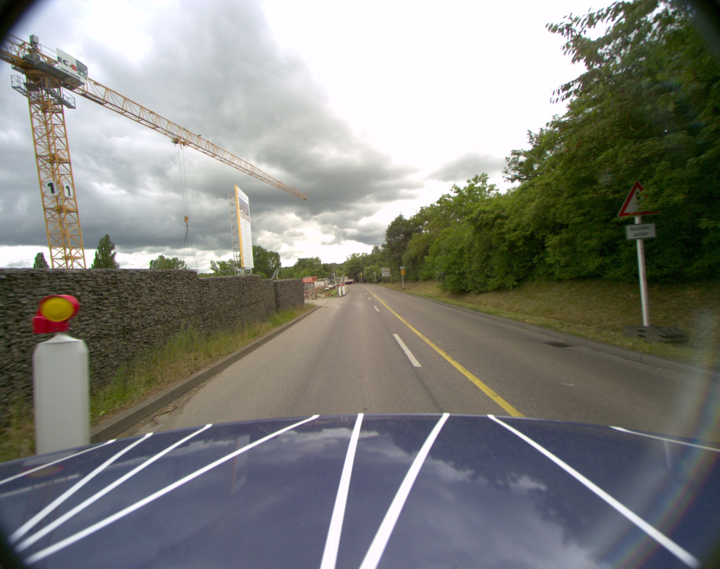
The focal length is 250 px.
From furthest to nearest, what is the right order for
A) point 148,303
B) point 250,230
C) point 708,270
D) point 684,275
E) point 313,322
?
1. point 250,230
2. point 313,322
3. point 684,275
4. point 708,270
5. point 148,303

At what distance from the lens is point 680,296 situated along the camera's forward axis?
19.1 feet

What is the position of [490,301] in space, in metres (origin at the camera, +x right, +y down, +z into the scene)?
(6.49, 0.69, 12.66)

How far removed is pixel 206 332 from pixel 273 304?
219 inches

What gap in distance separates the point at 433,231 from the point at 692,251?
70.5 ft

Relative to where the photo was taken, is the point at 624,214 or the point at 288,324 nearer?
the point at 624,214

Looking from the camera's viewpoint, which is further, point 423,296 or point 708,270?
point 423,296

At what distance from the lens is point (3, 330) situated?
2.72 meters

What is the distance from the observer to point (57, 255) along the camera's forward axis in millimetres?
25580

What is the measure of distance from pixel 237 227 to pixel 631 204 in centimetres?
1823

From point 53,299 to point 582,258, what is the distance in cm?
968

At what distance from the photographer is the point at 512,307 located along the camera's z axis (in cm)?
1065

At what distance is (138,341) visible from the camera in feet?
14.1

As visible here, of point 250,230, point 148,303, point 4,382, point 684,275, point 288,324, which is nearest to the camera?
point 4,382

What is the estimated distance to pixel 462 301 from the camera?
15283 mm

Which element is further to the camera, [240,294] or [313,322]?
[313,322]

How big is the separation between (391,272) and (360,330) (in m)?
45.6

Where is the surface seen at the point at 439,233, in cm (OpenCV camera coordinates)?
(794, -540, 2563)

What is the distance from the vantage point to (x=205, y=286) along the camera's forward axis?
633cm

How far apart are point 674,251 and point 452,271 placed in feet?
35.6

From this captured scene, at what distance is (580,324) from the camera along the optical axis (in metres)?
7.21

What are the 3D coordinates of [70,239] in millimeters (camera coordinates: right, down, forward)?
(-29283, -4772, 25498)

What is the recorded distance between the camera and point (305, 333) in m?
9.05
